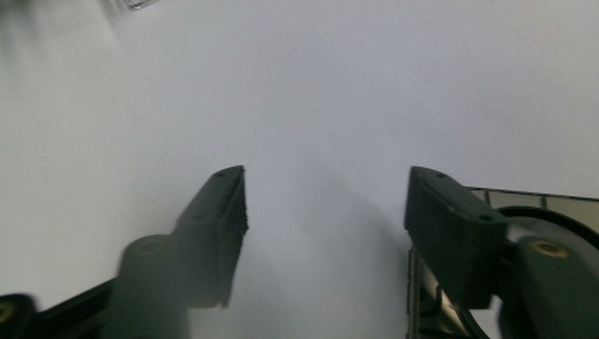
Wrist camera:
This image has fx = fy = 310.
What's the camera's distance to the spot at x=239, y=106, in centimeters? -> 17.6
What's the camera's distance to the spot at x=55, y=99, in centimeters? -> 21.0
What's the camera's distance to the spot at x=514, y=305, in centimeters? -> 6.2
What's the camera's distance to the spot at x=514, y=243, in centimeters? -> 6.6
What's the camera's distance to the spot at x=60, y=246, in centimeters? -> 15.5
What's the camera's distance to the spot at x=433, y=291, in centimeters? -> 10.0
